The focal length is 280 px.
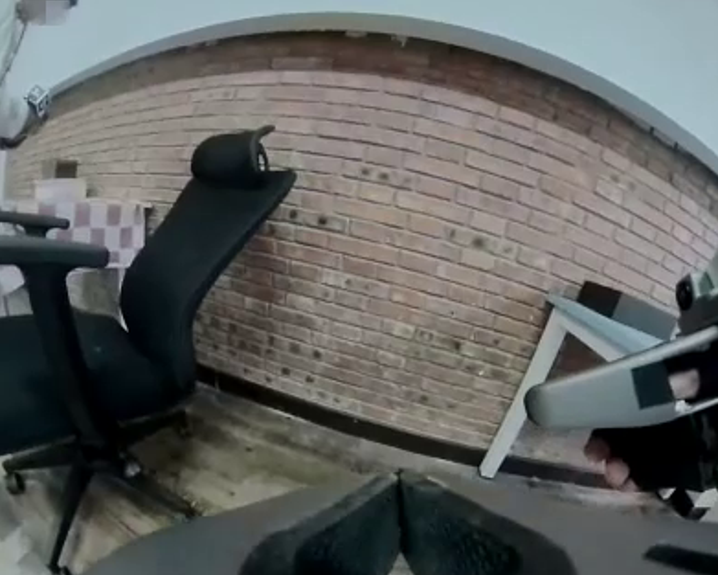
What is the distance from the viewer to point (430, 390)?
926 mm

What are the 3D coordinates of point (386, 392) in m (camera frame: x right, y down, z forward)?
(0.097, 0.385, 0.967)

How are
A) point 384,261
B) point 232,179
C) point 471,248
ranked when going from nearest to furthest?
1. point 232,179
2. point 471,248
3. point 384,261

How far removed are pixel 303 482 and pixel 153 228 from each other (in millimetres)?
1190

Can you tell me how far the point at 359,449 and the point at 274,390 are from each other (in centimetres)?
41.8

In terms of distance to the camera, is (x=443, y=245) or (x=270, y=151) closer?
(x=443, y=245)

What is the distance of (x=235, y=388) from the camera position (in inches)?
44.05

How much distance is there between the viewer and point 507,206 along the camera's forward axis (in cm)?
77.8

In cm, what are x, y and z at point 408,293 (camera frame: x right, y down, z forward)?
(16.0, 1.6, 89.3)

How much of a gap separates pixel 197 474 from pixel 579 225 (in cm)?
144.8

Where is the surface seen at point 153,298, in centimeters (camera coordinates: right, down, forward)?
(-52.1, 1.2, 63.7)

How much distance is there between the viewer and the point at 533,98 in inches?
27.68

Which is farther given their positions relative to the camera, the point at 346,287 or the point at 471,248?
the point at 346,287

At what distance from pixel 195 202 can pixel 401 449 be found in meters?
1.125

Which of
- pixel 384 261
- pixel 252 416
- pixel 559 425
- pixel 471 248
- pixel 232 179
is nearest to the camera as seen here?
pixel 559 425

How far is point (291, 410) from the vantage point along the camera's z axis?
3.509 ft

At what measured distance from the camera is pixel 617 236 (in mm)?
692

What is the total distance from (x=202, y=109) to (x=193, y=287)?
83.8 centimetres

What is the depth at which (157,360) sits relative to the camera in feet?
1.908

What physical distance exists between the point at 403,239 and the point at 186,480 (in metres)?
1.014

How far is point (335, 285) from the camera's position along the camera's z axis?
3.109 feet

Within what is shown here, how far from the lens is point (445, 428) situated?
936 millimetres

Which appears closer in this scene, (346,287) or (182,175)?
(346,287)
